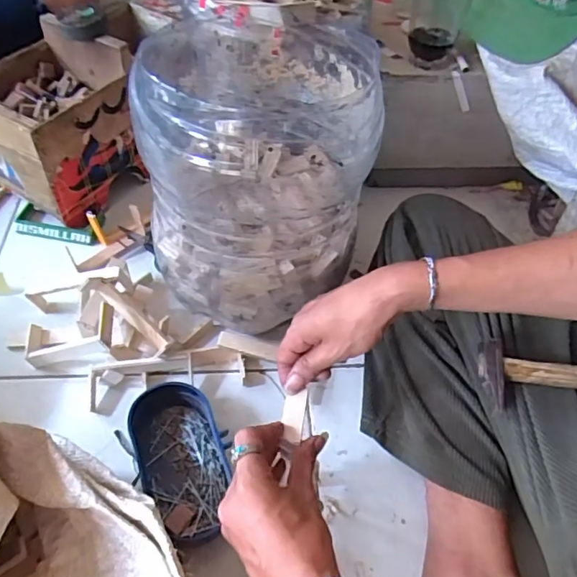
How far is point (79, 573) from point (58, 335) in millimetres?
280

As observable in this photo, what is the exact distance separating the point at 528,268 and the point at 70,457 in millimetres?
392

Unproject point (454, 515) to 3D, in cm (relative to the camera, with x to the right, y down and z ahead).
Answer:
(15.2, 20.7, 48.3)

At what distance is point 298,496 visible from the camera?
39.8 cm

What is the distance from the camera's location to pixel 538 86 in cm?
63.3

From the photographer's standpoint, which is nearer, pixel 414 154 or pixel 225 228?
pixel 225 228

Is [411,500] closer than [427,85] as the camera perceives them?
Yes

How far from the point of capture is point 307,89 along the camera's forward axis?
61.4 centimetres

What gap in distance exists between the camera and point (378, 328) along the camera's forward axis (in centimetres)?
43.6

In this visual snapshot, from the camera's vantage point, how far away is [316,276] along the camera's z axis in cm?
57.1

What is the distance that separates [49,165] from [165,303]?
0.22 meters

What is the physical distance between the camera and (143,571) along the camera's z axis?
1.283 ft

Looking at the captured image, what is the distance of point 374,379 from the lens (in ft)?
1.99

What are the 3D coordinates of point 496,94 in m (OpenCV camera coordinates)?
(0.265, -0.249, 0.665)

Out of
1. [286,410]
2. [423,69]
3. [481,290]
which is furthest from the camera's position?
[423,69]

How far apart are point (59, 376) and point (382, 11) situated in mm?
683

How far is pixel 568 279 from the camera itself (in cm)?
39.6

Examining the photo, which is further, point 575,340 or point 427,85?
point 427,85

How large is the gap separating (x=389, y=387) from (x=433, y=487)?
118 mm

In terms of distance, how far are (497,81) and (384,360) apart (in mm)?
383

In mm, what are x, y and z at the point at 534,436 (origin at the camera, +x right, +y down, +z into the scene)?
(206, 123, 441)

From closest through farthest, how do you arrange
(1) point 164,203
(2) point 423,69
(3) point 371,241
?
(1) point 164,203, (2) point 423,69, (3) point 371,241

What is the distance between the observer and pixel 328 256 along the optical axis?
0.57 m
